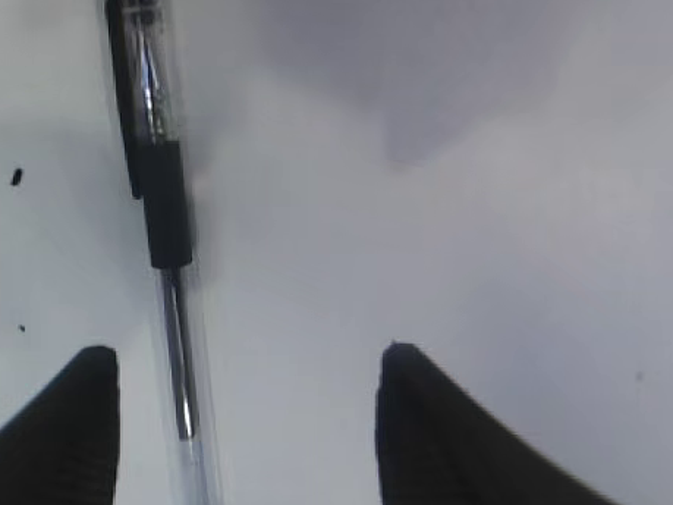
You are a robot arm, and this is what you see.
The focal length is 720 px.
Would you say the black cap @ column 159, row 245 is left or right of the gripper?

left

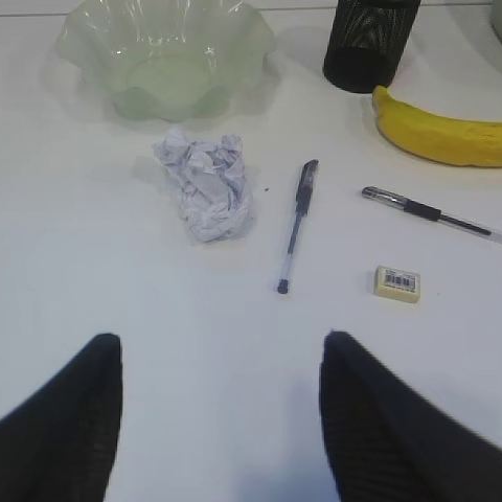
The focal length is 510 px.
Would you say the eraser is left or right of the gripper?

right

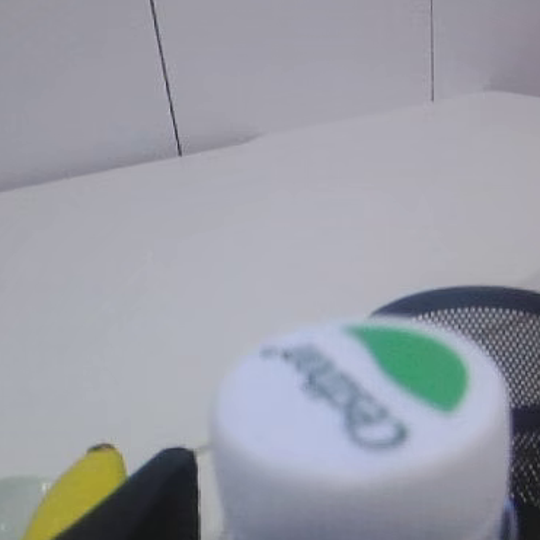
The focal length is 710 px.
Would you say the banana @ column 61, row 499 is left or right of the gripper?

left

